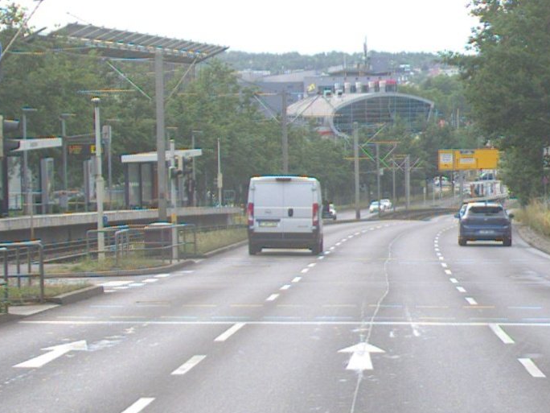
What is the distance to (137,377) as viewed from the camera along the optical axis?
22939 millimetres

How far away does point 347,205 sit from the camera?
7756 centimetres

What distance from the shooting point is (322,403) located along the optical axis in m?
20.4

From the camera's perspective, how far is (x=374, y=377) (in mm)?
23283

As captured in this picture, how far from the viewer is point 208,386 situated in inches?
869
